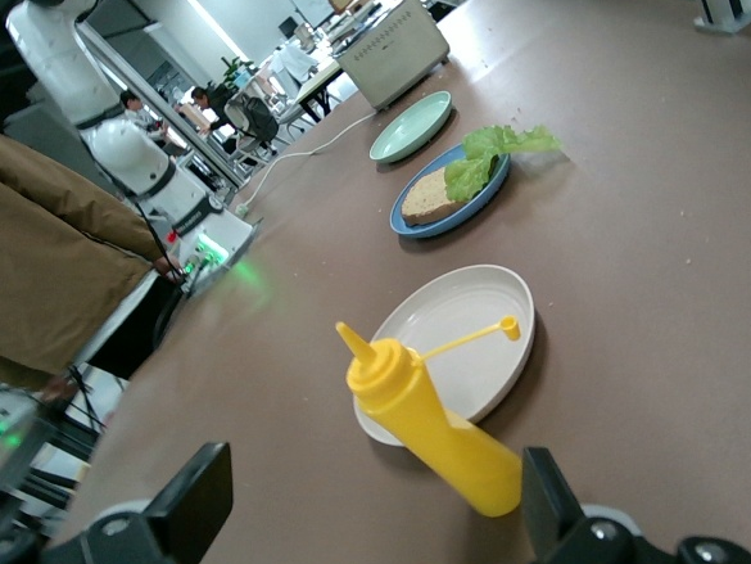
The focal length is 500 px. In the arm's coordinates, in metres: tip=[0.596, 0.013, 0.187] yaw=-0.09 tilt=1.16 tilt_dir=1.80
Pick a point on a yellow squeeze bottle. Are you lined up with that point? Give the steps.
Yellow squeeze bottle: at (389, 379)
Where the gripper would land if lowered vertically: below the image
Error right in the image ≈ -0.034 m
Error up in the image ≈ 0.084 m
Image right, in the arm's axes = (cos(yaw), sin(yaw)) = (cos(-0.09), sin(-0.09)) = (0.996, -0.090)
Image up, in the arm's axes = (-sin(yaw), cos(yaw)) = (0.090, 0.996)
Move = error right * image right + error up * image up = -0.034 * (0.996, -0.090) + 0.084 * (0.090, 0.996) = (-0.026, 0.087) m
Target = tip + move = (0.596, 0.013) + (-0.026, 0.087) = (0.570, 0.100) m
Distance to move = sqrt((-0.026)^2 + 0.087^2) = 0.091 m
Lined up (within 0.02 m)? 0.091 >= 0.02, so no
